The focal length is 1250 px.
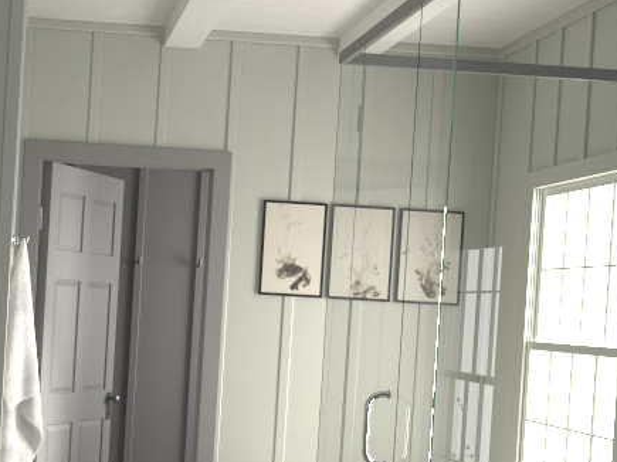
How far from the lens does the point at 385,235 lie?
153 inches

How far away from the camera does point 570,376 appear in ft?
11.2

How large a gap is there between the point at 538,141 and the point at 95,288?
11.6ft

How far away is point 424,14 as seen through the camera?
368 centimetres

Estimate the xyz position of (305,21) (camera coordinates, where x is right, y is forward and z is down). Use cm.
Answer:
(-2, 600, -96)

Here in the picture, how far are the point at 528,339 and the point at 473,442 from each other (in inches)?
12.0

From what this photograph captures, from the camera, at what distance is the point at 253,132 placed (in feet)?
20.4

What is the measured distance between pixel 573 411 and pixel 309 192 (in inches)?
118

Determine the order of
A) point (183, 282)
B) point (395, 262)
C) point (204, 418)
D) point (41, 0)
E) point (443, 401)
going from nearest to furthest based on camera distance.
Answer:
1. point (443, 401)
2. point (395, 262)
3. point (41, 0)
4. point (204, 418)
5. point (183, 282)

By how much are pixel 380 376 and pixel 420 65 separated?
906 mm

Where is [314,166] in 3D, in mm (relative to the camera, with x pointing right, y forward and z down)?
(22, 6269, -312)

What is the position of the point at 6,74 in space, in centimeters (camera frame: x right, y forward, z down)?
(-120, 495, -63)

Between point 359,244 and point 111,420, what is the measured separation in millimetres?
3535

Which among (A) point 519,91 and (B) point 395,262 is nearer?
(A) point 519,91

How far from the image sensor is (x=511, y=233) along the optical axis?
11.2 feet

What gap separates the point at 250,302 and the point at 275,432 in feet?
2.13

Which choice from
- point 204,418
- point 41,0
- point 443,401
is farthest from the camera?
point 204,418

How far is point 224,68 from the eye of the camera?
20.3 ft

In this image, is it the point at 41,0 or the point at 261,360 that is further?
the point at 261,360

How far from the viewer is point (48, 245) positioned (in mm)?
5997

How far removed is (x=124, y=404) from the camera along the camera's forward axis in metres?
7.29

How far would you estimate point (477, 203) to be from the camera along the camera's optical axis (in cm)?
339

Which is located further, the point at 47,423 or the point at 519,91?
the point at 47,423
